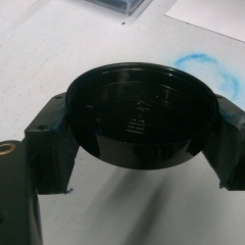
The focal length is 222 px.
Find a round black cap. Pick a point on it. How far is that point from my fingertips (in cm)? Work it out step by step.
Where the fingertips would meet: at (135, 112), depth ≈ 10.8 cm
Round black cap: at (141, 115), depth ≈ 9.9 cm
Ahead = object depth - fingertip depth = 9.9 - 10.8 = -0.9 cm
Right of the fingertips ≈ 0.2 cm
Down from the fingertips ≈ 0.2 cm
Total distance = sqrt(ahead^2 + right^2 + down^2) = sqrt((-0.9)^2 + 0.2^2 + 0.2^2) = 0.9 cm
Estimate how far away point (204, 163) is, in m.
0.13
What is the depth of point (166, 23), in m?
0.18
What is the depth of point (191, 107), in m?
0.10
